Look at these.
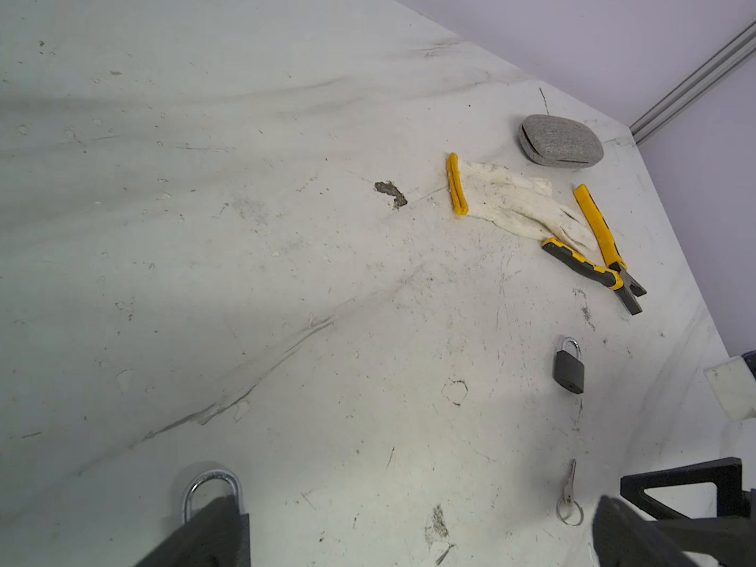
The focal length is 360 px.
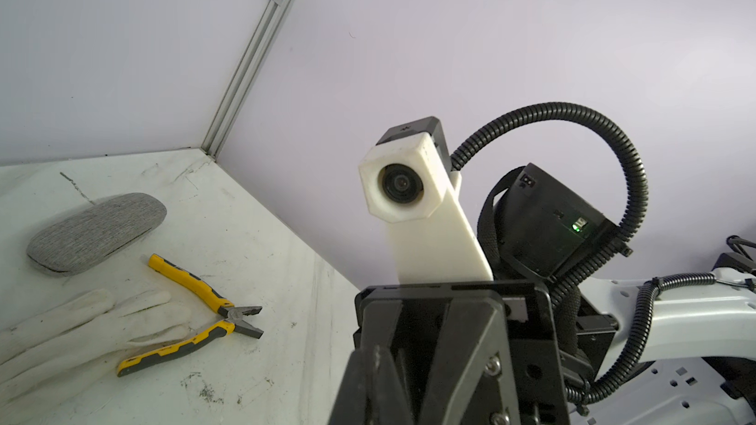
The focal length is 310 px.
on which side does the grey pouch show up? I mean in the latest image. left
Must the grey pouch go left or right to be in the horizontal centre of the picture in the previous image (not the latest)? left
